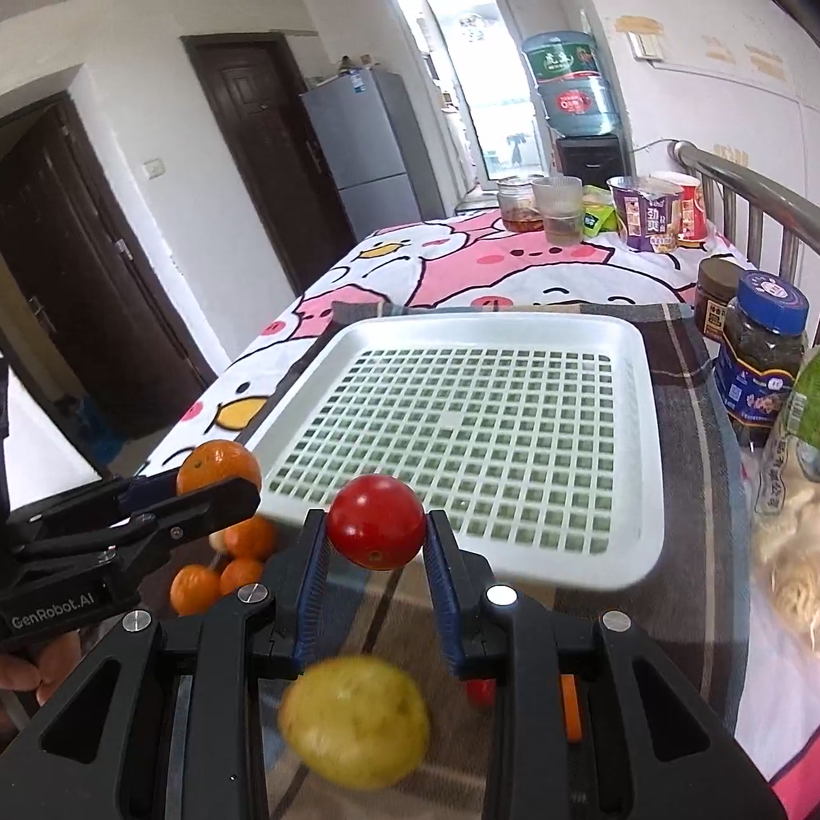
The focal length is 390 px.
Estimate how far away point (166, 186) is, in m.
1.32
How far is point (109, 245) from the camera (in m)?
1.40
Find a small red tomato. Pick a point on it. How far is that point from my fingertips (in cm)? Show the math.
Where the fingertips would meet: pixel (375, 527), depth ≈ 12.9 cm
Small red tomato: pixel (376, 516), depth ≈ 10.6 cm
Forward = object depth − fingertip depth = 10.6 − 12.9 = -2.3 cm
Right of the fingertips ≈ 0.0 cm
Down from the fingertips ≈ -1.0 cm
Distance = √(forward² + right² + down²) = √((-2.3)² + 0.0² + (-1.0)²) = 2.5 cm
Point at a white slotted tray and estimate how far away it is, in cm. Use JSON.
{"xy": [517, 422], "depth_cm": 28.6}
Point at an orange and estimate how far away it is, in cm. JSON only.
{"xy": [219, 459], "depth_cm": 15.7}
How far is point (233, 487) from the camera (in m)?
0.15
